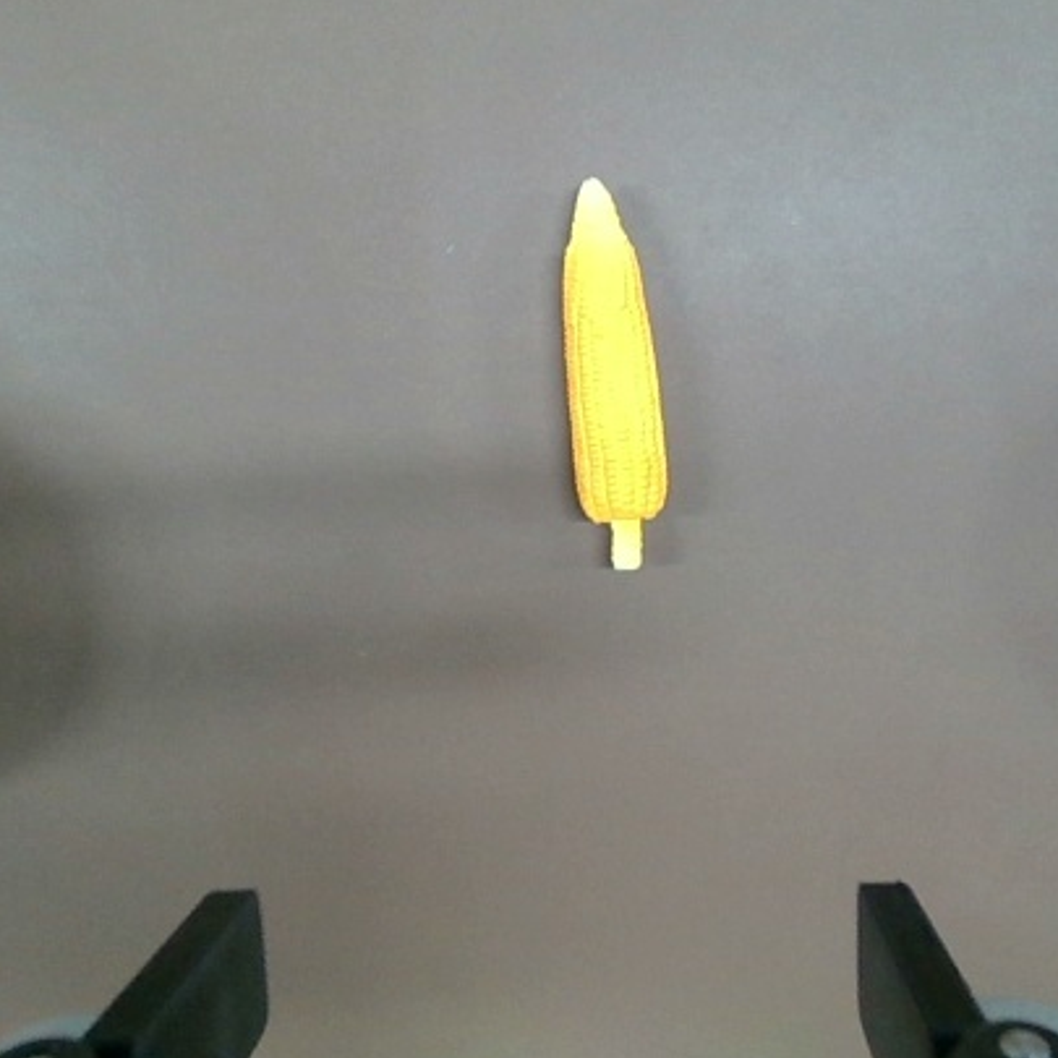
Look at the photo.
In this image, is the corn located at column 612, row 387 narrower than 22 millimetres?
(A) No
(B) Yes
(A) No
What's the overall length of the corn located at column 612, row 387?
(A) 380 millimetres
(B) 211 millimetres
(B) 211 millimetres
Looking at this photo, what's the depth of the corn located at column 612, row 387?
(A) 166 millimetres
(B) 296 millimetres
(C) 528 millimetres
(C) 528 millimetres
